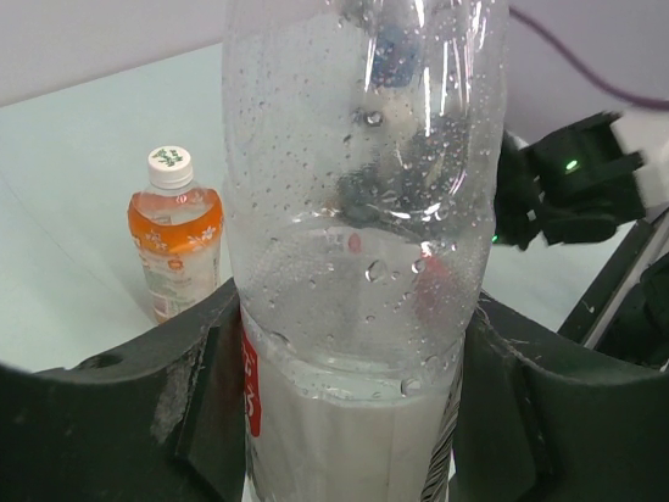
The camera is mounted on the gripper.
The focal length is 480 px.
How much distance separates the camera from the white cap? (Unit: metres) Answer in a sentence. I'd say 0.329 m.
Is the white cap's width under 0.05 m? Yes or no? yes
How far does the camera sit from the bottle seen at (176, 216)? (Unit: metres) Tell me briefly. Looks like 0.350 m.
